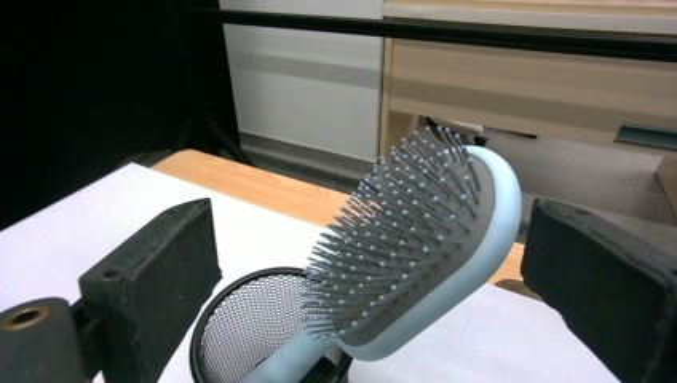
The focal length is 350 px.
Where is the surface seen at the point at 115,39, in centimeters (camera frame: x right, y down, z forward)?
(-76.8, -52.7, 119.2)

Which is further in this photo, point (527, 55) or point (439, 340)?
point (527, 55)

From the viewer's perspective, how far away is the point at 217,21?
117.3cm

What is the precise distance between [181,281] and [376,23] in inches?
39.22

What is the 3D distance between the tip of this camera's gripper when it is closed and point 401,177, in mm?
29

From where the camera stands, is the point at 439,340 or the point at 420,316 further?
the point at 439,340

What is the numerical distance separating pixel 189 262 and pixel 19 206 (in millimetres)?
1423

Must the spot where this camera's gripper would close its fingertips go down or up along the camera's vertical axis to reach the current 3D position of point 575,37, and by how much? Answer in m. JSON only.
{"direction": "up", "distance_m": 0.350}

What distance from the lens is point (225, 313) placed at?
211 mm

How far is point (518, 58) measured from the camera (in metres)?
1.11

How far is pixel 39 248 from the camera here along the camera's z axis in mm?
383

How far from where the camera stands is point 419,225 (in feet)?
0.44

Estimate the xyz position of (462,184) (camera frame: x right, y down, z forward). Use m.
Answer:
(0.047, -0.003, 0.130)

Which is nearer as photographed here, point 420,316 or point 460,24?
point 420,316

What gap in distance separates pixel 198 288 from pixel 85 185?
4.820ft

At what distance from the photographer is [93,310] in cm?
5.9

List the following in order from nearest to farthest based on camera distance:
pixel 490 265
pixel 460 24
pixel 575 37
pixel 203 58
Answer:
pixel 490 265
pixel 575 37
pixel 460 24
pixel 203 58

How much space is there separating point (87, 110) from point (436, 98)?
1.25 m

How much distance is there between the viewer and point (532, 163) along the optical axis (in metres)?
1.67

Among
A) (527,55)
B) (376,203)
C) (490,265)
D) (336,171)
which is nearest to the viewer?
(490,265)

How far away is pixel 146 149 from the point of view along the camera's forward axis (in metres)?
1.40

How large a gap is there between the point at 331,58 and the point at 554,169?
115.9cm

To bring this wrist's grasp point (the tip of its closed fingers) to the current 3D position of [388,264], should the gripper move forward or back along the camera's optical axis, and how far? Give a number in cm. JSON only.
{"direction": "forward", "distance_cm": 2.6}

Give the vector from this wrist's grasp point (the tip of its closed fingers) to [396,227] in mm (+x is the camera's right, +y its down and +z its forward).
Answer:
(15, 8, 27)

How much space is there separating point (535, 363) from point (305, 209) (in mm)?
296

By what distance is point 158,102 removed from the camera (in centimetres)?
137.5

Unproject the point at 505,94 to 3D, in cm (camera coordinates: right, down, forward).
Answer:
(57.9, -33.3, 119.3)
